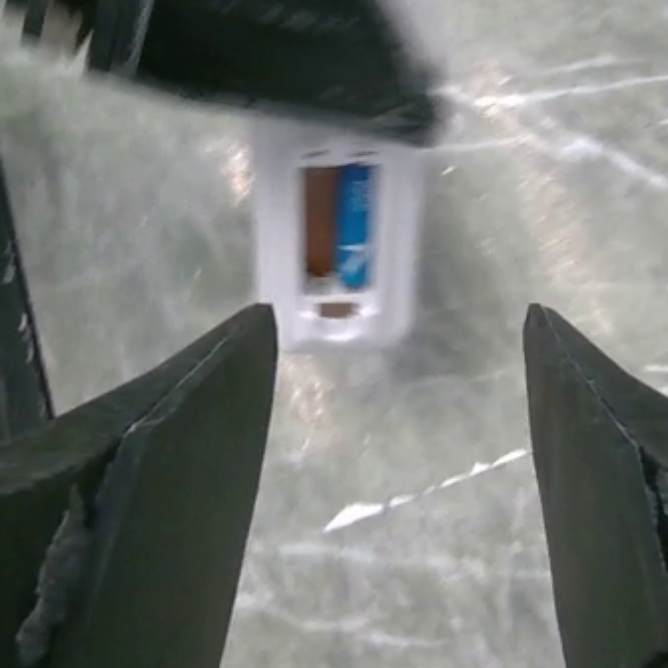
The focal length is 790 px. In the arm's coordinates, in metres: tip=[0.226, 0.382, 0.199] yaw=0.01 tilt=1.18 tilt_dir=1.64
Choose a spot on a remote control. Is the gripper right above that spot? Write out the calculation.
Remote control: at (335, 252)
Spot straight below the gripper: (481, 402)
Gap right in the picture ~ -0.033 m
Gap up in the picture ~ 0.036 m
Picture right, in the arm's axes = (cos(yaw), sin(yaw)) = (cos(0.01), sin(0.01)) = (1.000, 0.010)
Picture up, in the arm's axes = (-sin(yaw), cos(yaw)) = (-0.010, 1.000)
Move = gap right * picture right + gap up * picture up = -0.033 * (1.000, 0.010) + 0.036 * (-0.010, 1.000) = (-0.033, 0.036) m
New position = tip + move = (0.226, 0.382) + (-0.033, 0.036) = (0.193, 0.418) m
Length of the move = sqrt((-0.033)**2 + 0.036**2) = 0.049 m
Lined up (within 0.02 m)? 0.049 >= 0.02, so no
